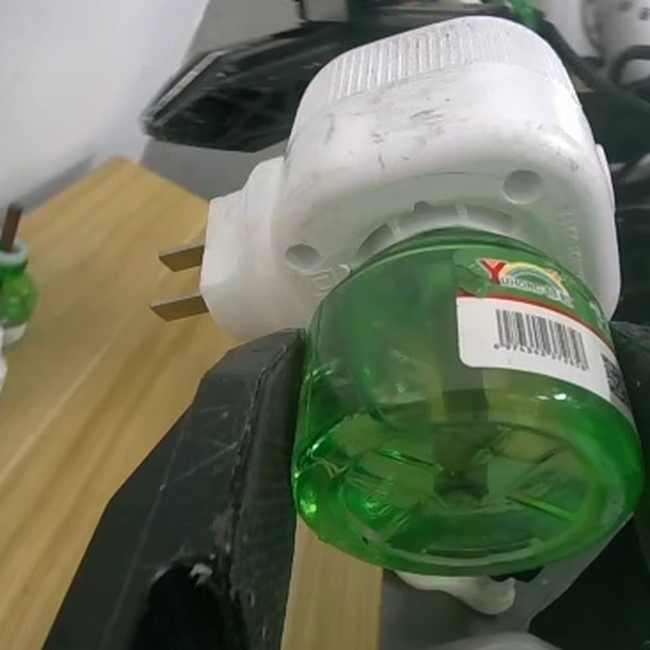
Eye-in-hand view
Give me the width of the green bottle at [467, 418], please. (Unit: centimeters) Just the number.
3.9

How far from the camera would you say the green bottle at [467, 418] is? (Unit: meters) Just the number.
0.072

